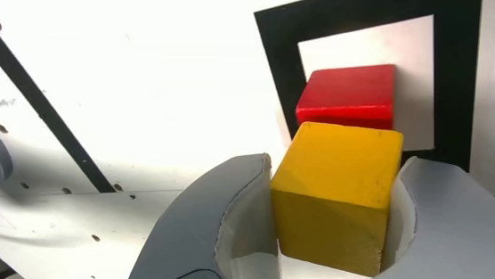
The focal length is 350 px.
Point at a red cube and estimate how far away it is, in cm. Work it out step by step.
Pixel: (348, 96)
Edge pixels: (302, 93), (392, 97)
Span in the image = √((392 - 302)² + (97 - 93)²) = 90 px
Actual span ≈ 4.0 cm
Depth = focal length · actual span / span in the image = 350 · 4.0 / 90 = 15.6 cm
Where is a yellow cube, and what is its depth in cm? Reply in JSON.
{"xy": [336, 174], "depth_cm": 11.3}
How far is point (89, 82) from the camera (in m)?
0.226
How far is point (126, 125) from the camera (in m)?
0.242
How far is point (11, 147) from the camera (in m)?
0.298
